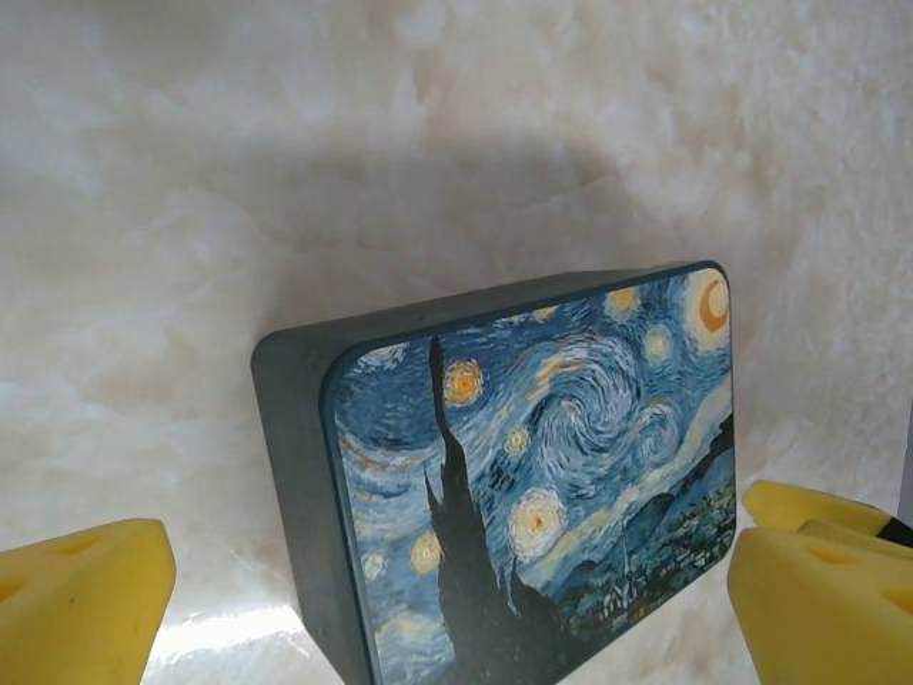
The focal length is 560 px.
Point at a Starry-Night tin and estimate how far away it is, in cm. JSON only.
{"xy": [502, 460], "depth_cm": 16.5}
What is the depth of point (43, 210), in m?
0.159
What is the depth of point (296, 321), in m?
0.203
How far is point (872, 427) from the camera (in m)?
0.509
